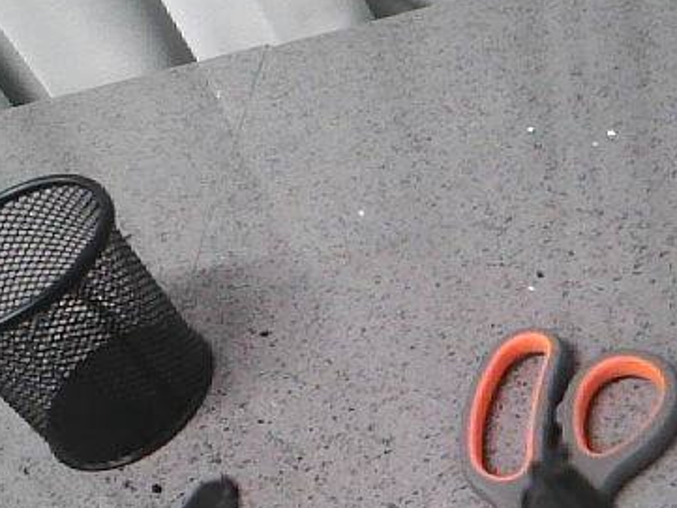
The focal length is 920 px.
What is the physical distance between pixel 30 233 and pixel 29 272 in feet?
0.061

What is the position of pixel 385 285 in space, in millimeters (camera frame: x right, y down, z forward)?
(22, 15, 421)

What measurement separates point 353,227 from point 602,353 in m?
0.155

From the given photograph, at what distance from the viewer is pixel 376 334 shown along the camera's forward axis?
0.402 m

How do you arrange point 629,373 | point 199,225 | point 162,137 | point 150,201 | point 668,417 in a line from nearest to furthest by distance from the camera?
point 668,417 < point 629,373 < point 199,225 < point 150,201 < point 162,137

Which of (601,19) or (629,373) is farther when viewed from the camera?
(601,19)

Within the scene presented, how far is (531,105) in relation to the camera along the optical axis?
0.480m

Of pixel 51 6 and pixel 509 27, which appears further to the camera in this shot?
pixel 51 6

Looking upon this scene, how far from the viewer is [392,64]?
557mm

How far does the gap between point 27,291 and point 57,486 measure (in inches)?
3.44

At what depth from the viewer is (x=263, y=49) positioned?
2.062ft

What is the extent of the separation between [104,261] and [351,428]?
117 mm

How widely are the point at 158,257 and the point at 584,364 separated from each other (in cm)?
25.3

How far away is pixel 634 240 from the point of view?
15.16 inches

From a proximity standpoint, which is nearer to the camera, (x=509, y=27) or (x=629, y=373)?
(x=629, y=373)

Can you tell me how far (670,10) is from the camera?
49.6cm

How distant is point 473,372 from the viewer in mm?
366

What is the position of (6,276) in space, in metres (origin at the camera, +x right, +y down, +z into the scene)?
(-0.145, 0.010, 0.414)

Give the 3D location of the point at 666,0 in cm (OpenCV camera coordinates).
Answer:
(18.0, -13.8, 50.3)

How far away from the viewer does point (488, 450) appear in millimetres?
336

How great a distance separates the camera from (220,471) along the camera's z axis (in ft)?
1.239

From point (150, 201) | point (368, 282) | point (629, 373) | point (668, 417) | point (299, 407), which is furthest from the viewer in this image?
point (150, 201)

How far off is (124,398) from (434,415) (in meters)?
0.129
